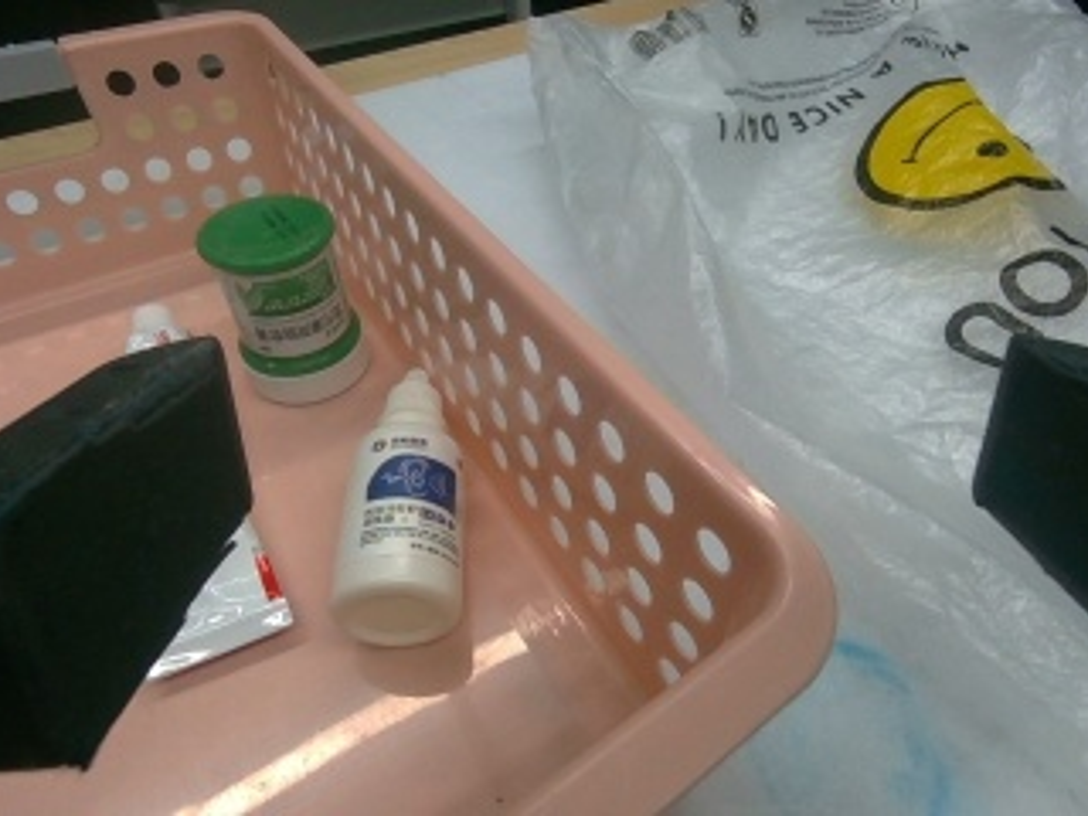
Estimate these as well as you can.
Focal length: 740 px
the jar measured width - 3.3 centimeters
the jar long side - 6.5 centimeters
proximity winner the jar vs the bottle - The bottle
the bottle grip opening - 2.8 centimeters
